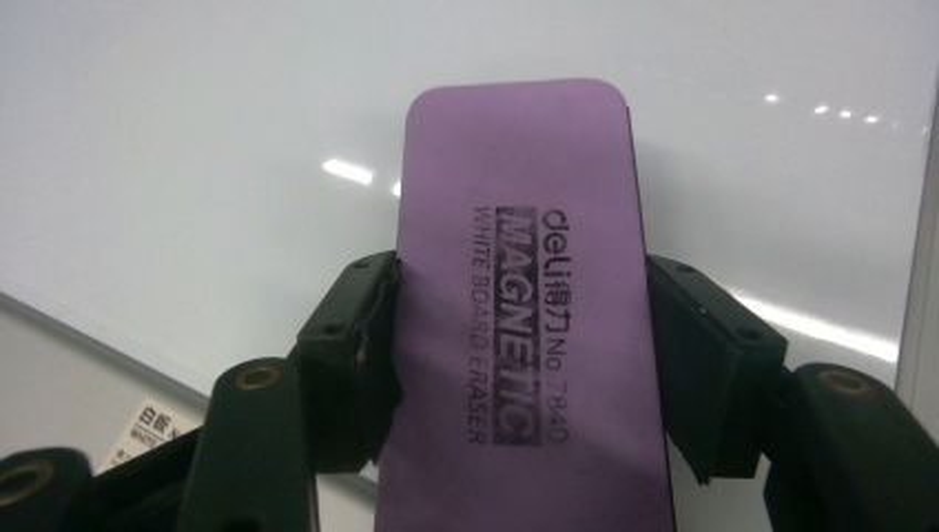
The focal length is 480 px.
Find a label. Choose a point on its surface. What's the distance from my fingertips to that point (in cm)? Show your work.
Where the fingertips would meet: pixel (506, 302), depth ≈ 11.2 cm
Label: pixel (523, 269), depth ≈ 8.6 cm
Ahead = object depth - fingertip depth = 8.6 - 11.2 = -2.6 cm
Right of the fingertips ≈ 0.1 cm
Down from the fingertips ≈ -0.8 cm
Distance = √(ahead² + right² + down²) = √((-2.6)² + 0.1² + (-0.8)²) = 2.7 cm
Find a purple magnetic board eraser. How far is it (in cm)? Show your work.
Pixel: (523, 451)
Opposite edges: (397, 305), (647, 305)
Span in pixels = 647 - 397 = 250 px
Actual span ≈ 4.4 cm
Depth = focal length × actual span / span in pixels = 480 × 4.4 / 250 = 8.4 cm
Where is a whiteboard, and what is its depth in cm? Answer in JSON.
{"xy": [184, 227], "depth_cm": 15.8}
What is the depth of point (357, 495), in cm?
11.8
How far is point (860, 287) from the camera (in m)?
0.125
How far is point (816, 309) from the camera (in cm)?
12.5
